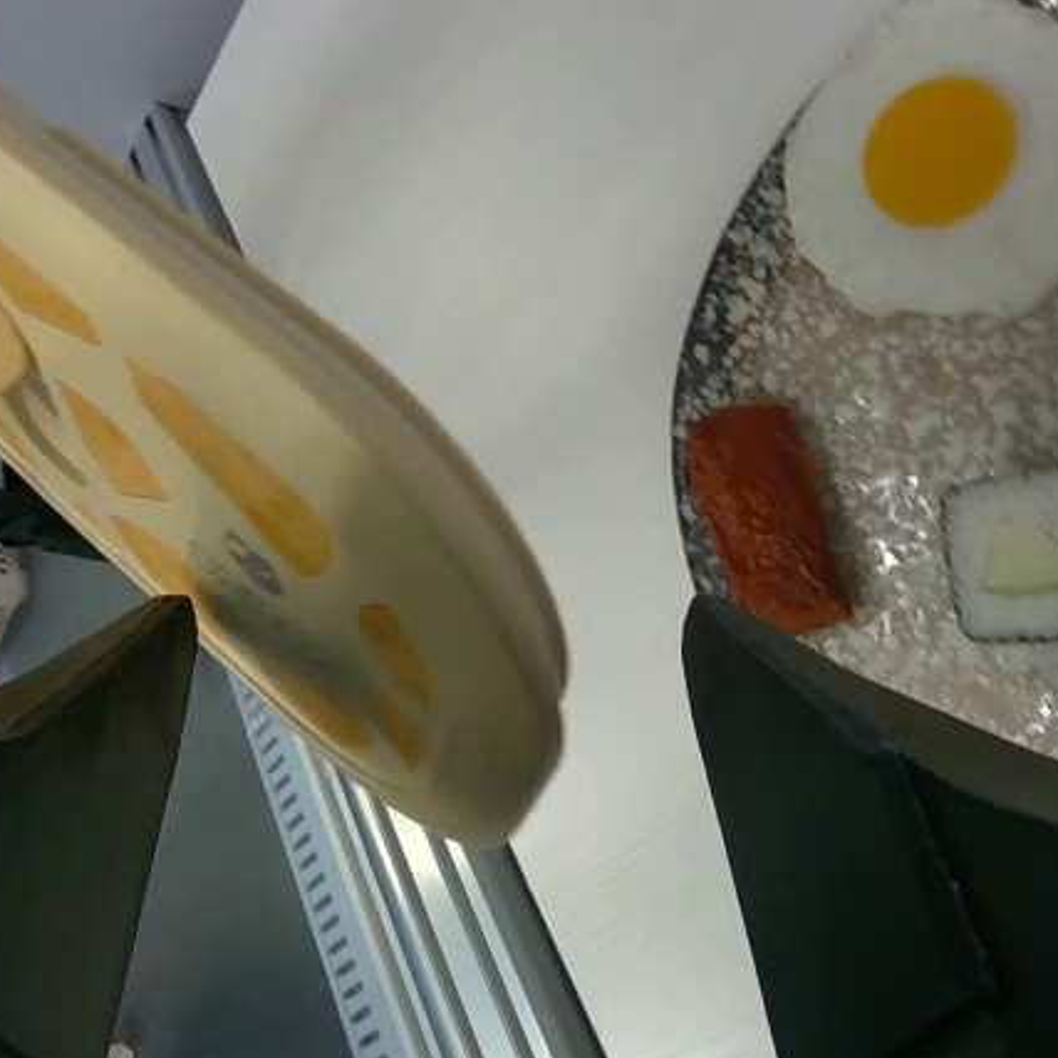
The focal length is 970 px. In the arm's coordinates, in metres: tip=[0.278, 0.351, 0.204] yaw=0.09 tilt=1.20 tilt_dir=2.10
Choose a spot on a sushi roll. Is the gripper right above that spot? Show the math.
Sushi roll: at (1051, 561)
Going straight down, the gripper lands at: (436, 612)
Error right in the picture: about 0.041 m
Error up in the picture: about 0.010 m
Picture right, in the arm's axes = (cos(yaw), sin(yaw)) = (cos(0.09), sin(0.09)) = (0.996, 0.090)
Picture up, in the arm's axes = (-sin(yaw), cos(yaw)) = (-0.090, 0.996)
Move = error right * picture right + error up * picture up = 0.041 * (0.996, 0.090) + 0.010 * (-0.090, 0.996) = (0.040, 0.014) m
Goal = tip + move = (0.278, 0.351) + (0.040, 0.014) = (0.318, 0.365) m
Length of the move = sqrt(0.040^2 + 0.014^2) = 0.042 m
Lined up (within 0.02 m)? 0.042 >= 0.02, so no
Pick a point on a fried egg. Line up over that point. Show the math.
Fried egg: at (965, 164)
Going straight down, the gripper lands at: (436, 612)
Error right in the picture: about 0.027 m
Error up in the picture: about 0.117 m
Picture right, in the arm's axes = (cos(yaw), sin(yaw)) = (cos(0.09), sin(0.09)) = (0.996, 0.090)
Picture up, in the arm's axes = (-sin(yaw), cos(yaw)) = (-0.090, 0.996)
Move = error right * picture right + error up * picture up = 0.027 * (0.996, 0.090) + 0.117 * (-0.090, 0.996) = (0.016, 0.119) m
Goal = tip + move = (0.278, 0.351) + (0.016, 0.119) = (0.294, 0.470) m
Length of the move = sqrt(0.016^2 + 0.119^2) = 0.120 m
Lined up before the move (within 0.02 m)? 0.120 >= 0.02, so no
